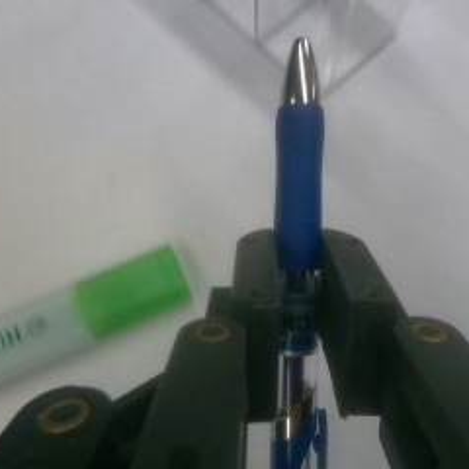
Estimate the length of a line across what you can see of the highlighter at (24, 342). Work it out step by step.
Physical span ≈ 2.3 cm
Endpoints: (11, 311), (34, 367)
Apparent span = √((34 - 11)² + (367 - 311)²) = 61 px
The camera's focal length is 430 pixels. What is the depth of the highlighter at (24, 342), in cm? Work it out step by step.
Depth = focal length × physical span / apparent span = 430 × 2.3 / 61 = 16.2 cm
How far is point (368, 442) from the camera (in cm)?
16.1
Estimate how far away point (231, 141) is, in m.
0.195
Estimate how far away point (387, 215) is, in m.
0.186
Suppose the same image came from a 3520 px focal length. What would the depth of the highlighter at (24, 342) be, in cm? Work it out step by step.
Depth = focal length × physical span / apparent span = 3520 × 2.3 / 61 = 132.7 cm
